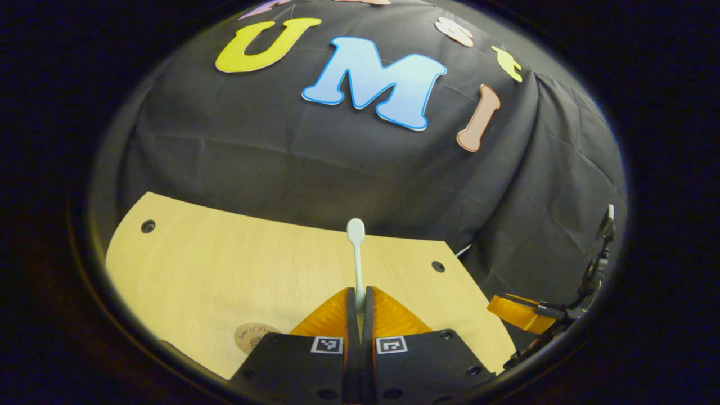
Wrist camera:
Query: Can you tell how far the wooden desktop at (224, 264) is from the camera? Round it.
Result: 31 cm.
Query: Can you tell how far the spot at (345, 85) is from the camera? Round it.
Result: 42 cm.
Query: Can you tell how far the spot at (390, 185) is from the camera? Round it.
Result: 66 cm.
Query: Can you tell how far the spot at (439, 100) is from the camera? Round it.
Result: 49 cm.
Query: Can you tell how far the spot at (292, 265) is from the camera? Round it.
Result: 40 cm.
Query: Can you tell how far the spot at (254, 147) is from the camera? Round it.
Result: 46 cm.
